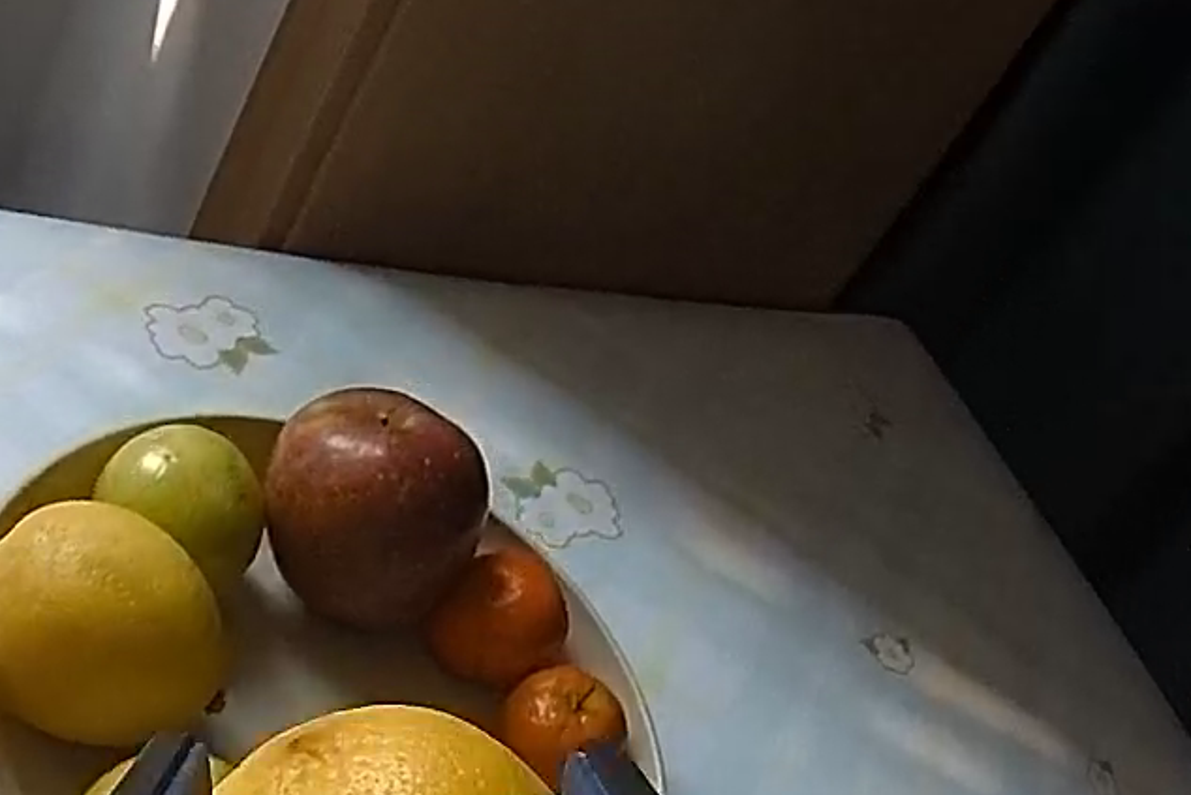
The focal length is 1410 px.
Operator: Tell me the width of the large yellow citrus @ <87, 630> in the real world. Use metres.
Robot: Looks like 0.060 m.
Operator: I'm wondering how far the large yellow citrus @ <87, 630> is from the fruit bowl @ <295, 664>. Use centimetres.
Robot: approx 8.6 cm
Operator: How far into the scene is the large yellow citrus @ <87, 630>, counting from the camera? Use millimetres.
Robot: 303 mm from the camera.
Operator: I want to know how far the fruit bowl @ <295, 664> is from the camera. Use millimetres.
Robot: Somewhere near 376 mm.
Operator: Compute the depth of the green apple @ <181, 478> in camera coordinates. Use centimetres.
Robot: 35.2 cm or so.
